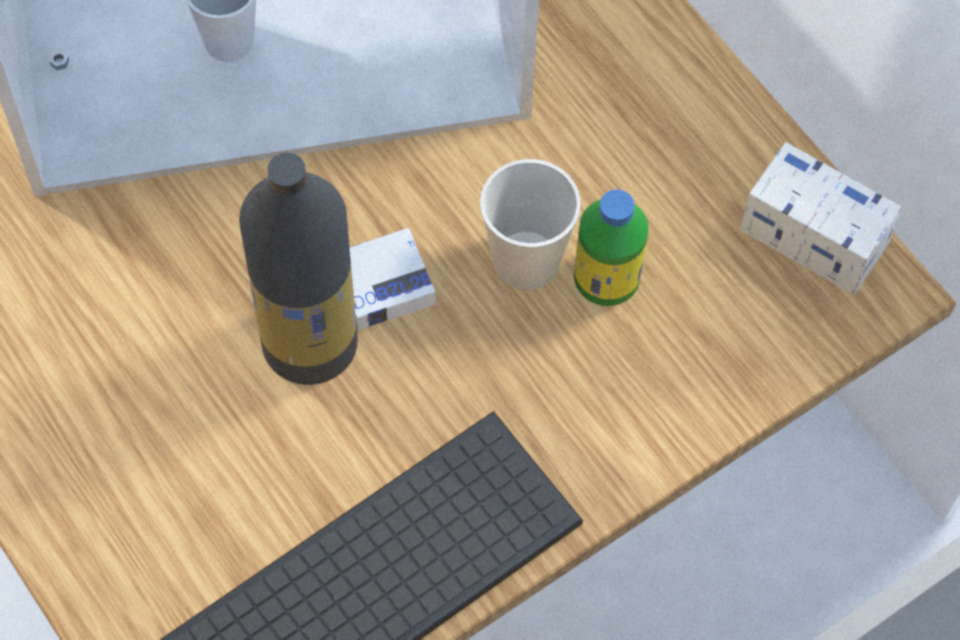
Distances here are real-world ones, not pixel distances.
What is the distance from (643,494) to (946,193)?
2.099 feet

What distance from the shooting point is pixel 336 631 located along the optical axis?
1.815 metres

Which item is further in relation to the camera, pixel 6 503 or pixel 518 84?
pixel 518 84

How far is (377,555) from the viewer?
1.843 m

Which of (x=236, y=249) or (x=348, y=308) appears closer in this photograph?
(x=348, y=308)

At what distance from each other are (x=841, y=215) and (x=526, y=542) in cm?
41.5

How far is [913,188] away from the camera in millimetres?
2385

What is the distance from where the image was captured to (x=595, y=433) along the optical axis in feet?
6.281

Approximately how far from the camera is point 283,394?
1.927m

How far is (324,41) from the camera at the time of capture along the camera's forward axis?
208.1cm

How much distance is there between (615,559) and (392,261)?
927 millimetres

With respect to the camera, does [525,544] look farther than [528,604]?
No

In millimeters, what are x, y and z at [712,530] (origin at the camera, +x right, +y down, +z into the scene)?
(303, 275, 2790)

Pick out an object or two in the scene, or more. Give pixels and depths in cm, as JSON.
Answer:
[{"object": "cup", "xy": [529, 217], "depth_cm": 198.0}, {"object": "bottle", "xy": [300, 272], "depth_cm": 173.6}]

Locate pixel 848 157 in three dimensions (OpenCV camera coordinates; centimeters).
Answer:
(42.7, -18.8, 247.9)

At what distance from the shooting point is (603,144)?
2047 millimetres

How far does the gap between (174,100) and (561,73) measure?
0.375 metres

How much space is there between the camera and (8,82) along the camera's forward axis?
1.842 meters
